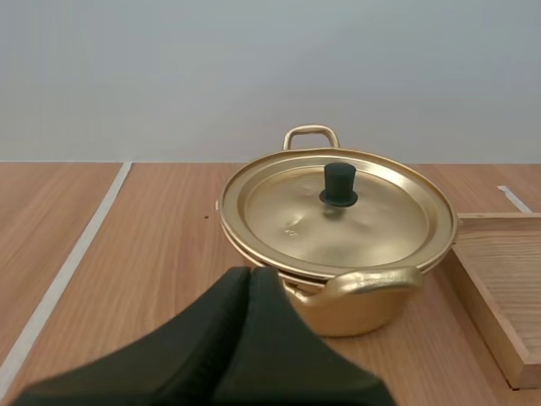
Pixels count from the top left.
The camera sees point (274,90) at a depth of 44.5cm.
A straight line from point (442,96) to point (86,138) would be 42.4cm long.
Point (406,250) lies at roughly 24.7cm from the camera.
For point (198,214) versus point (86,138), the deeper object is point (86,138).
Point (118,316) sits 29.4cm from the camera.
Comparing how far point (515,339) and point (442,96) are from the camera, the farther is point (442,96).
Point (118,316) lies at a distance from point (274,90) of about 28.2cm.
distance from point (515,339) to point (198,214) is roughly 28.6cm
